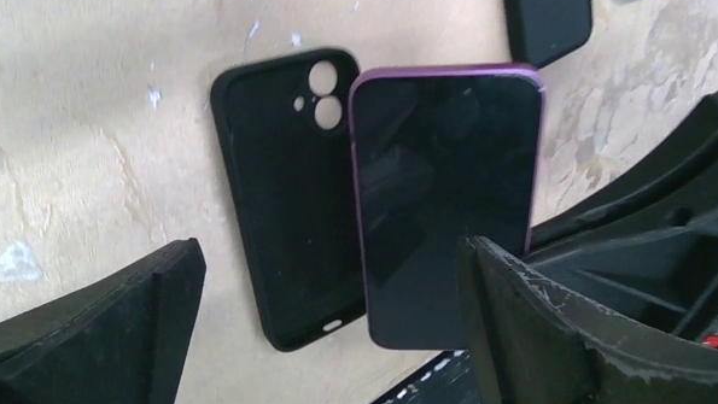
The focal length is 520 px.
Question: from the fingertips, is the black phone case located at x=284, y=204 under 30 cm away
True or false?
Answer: True.

